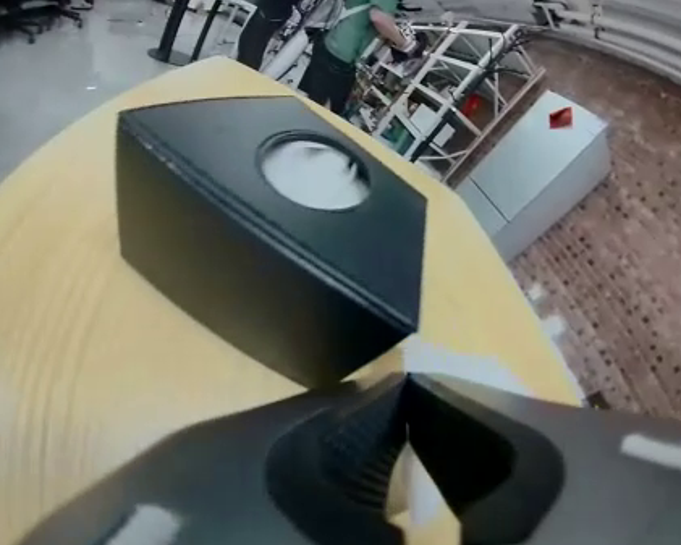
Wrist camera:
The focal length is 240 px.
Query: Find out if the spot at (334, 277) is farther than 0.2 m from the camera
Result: No.
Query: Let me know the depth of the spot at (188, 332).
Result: 0.113 m.
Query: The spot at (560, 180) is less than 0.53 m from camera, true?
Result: No.
